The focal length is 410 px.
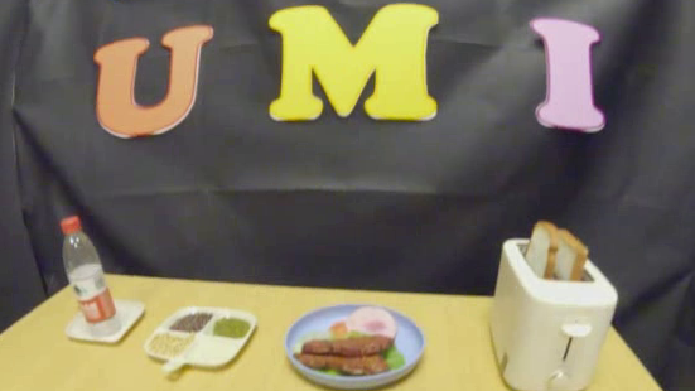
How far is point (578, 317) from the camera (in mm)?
389

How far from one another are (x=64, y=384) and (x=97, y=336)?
129 millimetres

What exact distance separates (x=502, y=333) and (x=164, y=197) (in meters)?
0.768

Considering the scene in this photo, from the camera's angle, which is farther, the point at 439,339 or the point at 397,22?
the point at 397,22

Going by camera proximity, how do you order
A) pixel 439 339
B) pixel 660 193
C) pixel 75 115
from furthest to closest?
1. pixel 75 115
2. pixel 660 193
3. pixel 439 339

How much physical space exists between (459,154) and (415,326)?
43.1 centimetres

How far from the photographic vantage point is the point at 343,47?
837mm

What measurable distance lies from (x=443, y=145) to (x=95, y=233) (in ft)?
2.841

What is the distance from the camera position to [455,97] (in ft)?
2.690

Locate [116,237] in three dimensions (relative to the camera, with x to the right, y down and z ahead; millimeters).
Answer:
(-573, 88, 890)

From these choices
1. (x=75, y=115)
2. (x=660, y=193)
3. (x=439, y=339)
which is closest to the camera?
(x=439, y=339)

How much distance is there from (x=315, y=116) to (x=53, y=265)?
2.727 feet

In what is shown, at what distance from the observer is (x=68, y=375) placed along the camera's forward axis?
44.3 centimetres

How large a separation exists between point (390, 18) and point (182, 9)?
504mm

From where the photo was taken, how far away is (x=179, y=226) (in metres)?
0.874

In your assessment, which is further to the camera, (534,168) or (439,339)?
(534,168)

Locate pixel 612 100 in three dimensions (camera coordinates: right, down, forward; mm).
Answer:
(588, -292, 766)

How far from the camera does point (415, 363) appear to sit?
0.480 m

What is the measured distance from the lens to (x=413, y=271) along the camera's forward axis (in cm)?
84.4

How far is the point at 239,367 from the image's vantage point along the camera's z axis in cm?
50.2

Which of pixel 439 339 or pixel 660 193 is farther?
pixel 660 193

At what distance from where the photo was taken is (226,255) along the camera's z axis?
870mm

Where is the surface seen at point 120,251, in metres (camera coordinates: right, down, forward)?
(-0.568, 0.129, 0.895)
